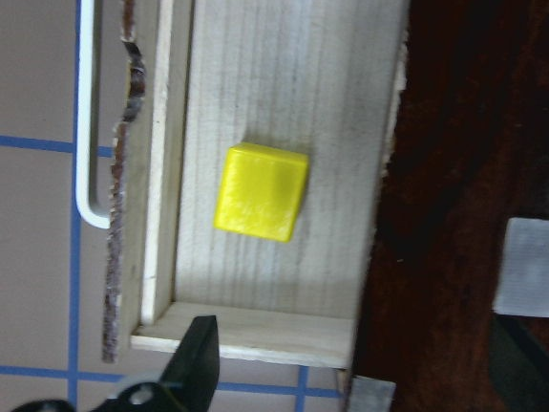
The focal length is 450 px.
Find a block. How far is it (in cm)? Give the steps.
Location: (263, 178)
Endpoints: (252, 236), (270, 148)
Apparent span = sqrt((270 - 252)^2 + (236 - 148)^2) = 90 px
True span ≈ 5.4 cm
Depth = focal length * true span / apparent span = 450 * 5.4 / 90 = 27.0 cm
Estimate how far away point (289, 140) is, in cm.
30.0
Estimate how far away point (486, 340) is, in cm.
24.4
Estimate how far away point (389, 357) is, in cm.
23.8
